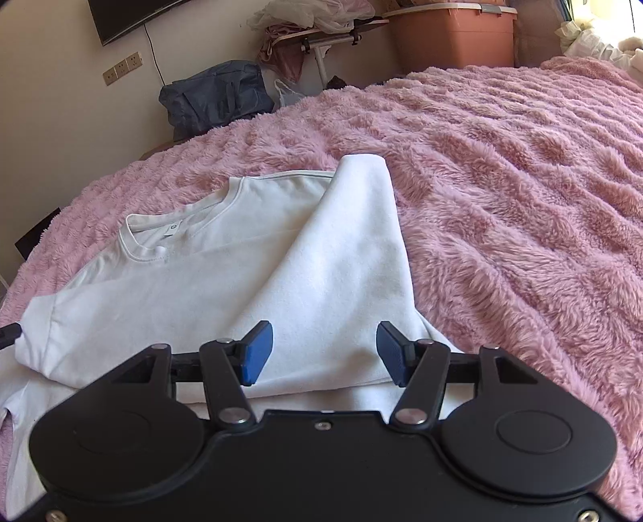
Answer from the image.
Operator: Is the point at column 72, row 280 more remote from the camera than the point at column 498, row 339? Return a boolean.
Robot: true
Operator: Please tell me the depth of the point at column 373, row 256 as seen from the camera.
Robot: 7.8 inches
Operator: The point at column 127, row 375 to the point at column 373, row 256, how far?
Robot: 6.4 inches
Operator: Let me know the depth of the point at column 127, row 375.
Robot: 2.7 inches
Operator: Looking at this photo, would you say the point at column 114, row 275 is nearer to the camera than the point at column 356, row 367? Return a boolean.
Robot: false
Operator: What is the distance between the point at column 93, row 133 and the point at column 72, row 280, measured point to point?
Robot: 62.2 inches
